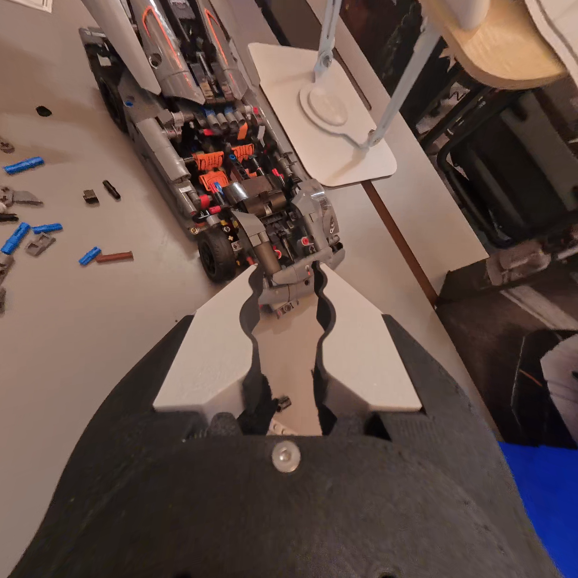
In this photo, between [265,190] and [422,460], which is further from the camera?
[265,190]

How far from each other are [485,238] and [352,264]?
1.165 metres

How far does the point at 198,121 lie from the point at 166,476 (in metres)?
0.223

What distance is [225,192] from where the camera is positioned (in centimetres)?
19.2

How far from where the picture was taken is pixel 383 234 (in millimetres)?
310

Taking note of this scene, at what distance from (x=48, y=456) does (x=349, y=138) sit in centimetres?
42.8

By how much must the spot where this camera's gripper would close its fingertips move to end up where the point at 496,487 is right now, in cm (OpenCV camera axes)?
(4.1, 5.5, -10.4)

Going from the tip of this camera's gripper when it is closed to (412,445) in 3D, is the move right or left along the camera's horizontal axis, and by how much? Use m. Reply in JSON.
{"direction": "right", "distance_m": 0.027}

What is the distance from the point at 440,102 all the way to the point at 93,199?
2.635 meters

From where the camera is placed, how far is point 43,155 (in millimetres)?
191

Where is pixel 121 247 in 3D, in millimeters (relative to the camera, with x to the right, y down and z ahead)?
(-133, -33, 192)

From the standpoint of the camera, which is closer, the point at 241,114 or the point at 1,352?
the point at 1,352

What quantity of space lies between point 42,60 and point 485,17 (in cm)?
35.5

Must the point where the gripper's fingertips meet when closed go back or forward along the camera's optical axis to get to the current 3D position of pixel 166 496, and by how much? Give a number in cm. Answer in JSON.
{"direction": "back", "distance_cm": 10.9}

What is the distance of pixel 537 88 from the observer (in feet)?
2.421

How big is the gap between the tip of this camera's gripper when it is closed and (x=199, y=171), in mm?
132

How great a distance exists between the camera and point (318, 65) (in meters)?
0.343

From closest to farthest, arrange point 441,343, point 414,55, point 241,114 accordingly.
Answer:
point 241,114 → point 414,55 → point 441,343

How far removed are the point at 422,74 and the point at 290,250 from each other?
80.32 inches

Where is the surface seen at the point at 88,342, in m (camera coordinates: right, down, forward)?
(-0.138, 0.037, 0.167)

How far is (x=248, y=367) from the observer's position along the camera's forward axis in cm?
7.2

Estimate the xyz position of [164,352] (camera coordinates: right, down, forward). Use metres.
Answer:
(-0.040, 0.020, 0.077)

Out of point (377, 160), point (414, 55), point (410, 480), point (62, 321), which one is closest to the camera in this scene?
point (410, 480)

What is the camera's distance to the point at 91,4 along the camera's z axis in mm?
154

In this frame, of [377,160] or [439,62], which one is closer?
[377,160]

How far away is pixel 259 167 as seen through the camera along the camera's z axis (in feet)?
0.707

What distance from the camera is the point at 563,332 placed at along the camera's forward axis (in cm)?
20.7
